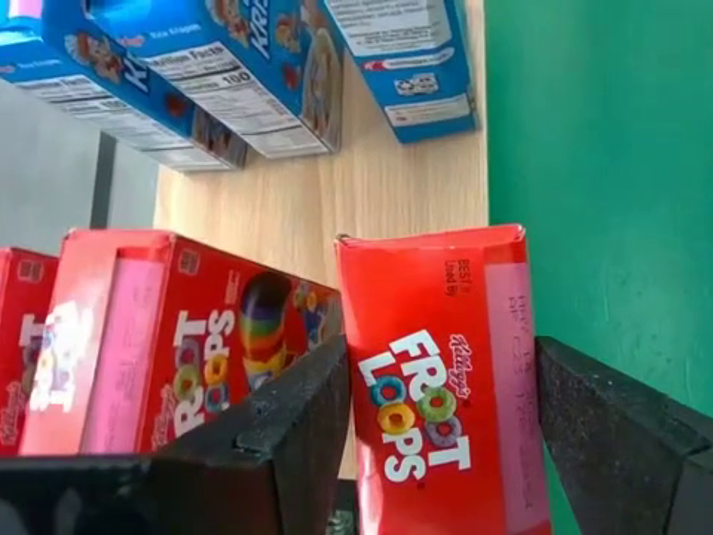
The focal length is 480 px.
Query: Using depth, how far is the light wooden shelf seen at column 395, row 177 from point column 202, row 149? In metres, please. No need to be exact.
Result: 0.10 metres
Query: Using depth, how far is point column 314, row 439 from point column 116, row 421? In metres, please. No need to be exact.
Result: 0.08 metres
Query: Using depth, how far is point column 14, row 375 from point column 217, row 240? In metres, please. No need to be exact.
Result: 0.13 metres
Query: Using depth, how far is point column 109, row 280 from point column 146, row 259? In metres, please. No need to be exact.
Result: 0.01 metres
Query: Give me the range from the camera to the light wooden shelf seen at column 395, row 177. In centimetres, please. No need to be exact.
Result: 25 centimetres
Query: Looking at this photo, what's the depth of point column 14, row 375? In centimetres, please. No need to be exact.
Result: 16 centimetres
